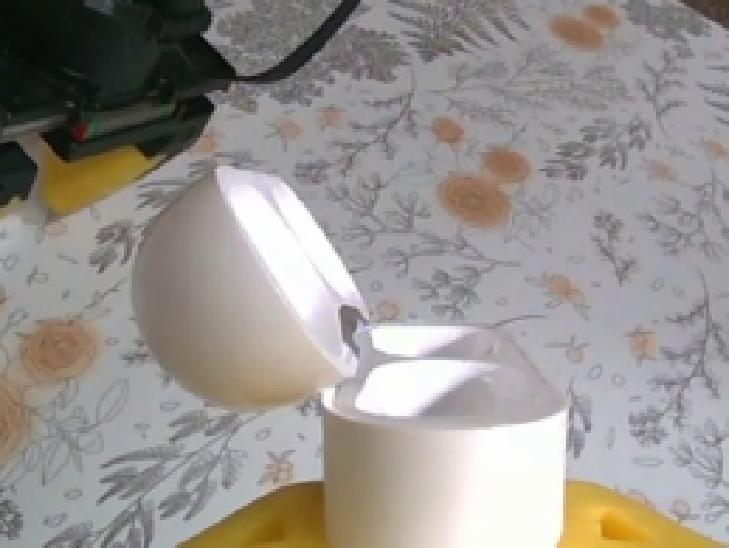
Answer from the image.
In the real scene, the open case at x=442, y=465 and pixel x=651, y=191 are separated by 48.1 centimeters, point to point.
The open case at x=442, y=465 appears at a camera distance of 6.9 centimeters.
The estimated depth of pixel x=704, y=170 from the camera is 54.5 centimeters.
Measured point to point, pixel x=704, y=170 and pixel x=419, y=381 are 51.4 centimeters apart.
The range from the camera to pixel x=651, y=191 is 51.8 centimeters.
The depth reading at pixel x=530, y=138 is 52.5 centimeters.
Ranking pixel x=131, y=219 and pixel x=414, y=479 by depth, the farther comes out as pixel x=131, y=219.
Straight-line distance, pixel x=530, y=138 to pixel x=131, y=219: 23.8 centimeters.
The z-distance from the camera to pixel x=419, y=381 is 7.9 centimeters.
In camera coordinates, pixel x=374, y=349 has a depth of 8.2 centimeters.
